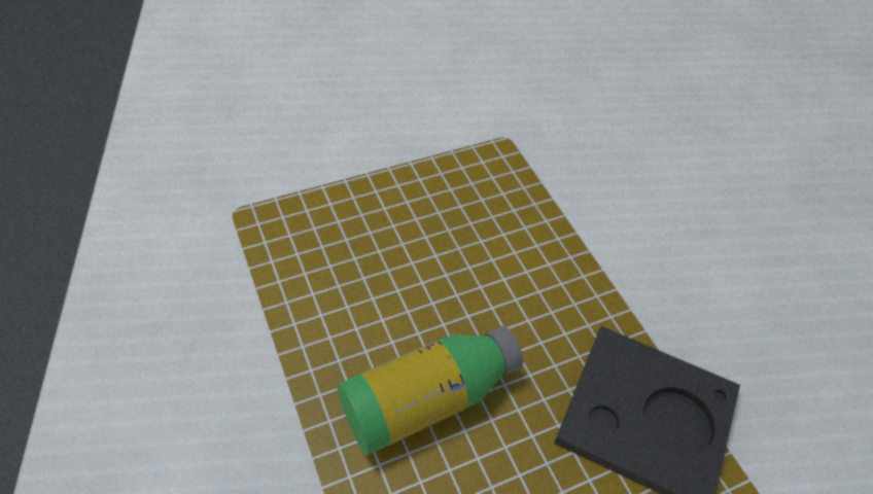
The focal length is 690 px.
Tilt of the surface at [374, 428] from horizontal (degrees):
49 deg
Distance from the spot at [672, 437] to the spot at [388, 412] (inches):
7.5 inches
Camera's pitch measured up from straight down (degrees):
38 deg
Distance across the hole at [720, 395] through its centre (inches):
0.3 inches
